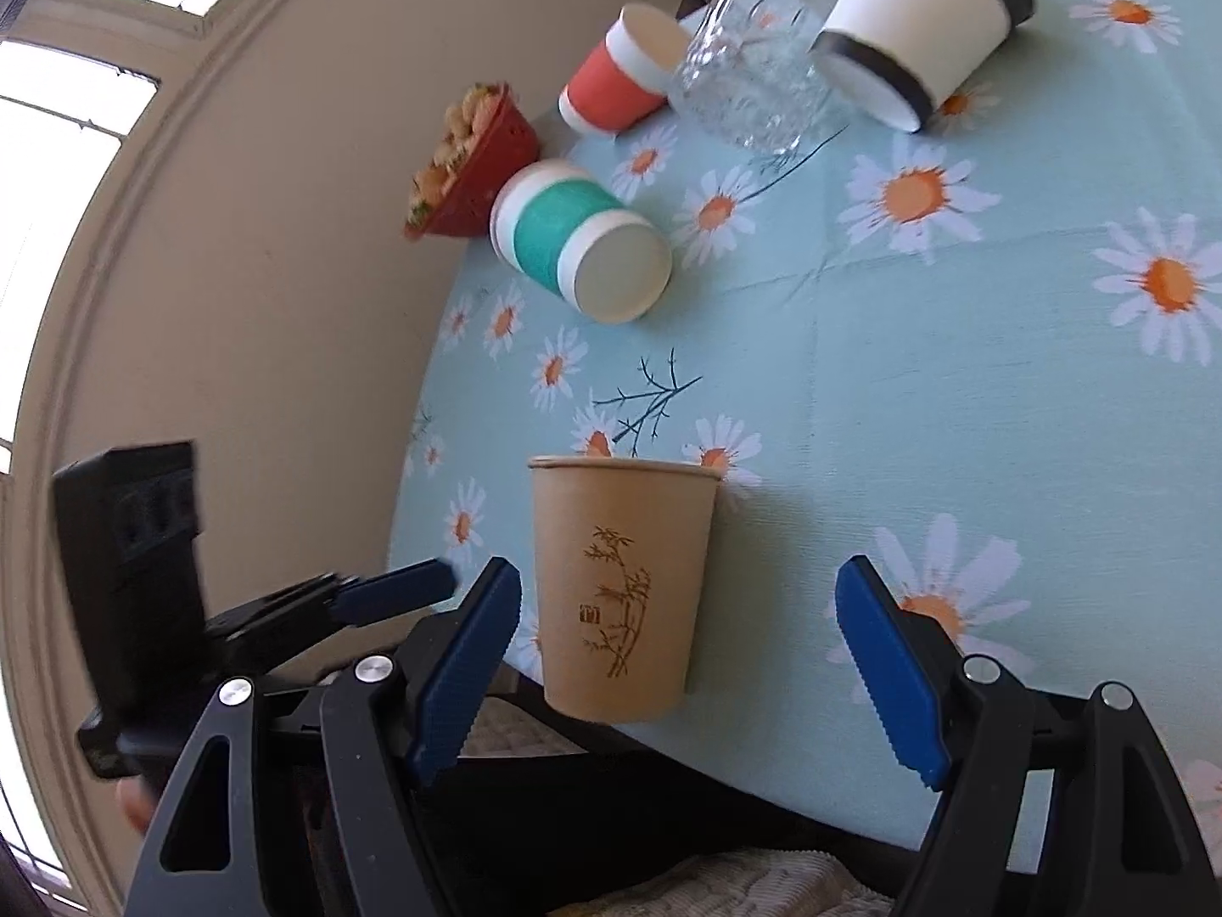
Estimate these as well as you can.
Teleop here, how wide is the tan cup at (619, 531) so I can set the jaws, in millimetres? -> 56 mm.
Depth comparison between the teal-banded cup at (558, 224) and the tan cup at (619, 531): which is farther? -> The teal-banded cup.
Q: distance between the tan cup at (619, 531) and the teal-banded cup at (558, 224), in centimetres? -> 15.6 cm.
